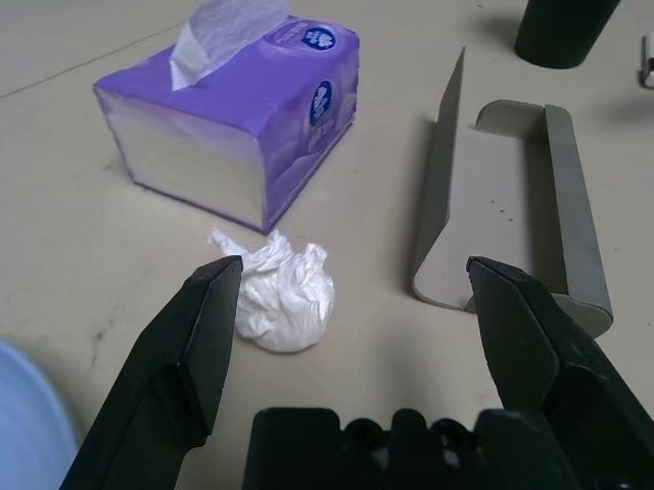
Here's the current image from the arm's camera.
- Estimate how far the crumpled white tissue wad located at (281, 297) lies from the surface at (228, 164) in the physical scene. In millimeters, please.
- 73 mm
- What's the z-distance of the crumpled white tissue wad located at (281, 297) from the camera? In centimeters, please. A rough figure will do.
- 16 cm
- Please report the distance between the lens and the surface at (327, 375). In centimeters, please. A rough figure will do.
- 17 cm
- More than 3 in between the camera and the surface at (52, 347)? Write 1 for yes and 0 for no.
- 1
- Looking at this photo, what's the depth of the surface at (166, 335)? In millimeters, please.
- 82 mm
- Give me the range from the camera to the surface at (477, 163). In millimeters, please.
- 255 mm
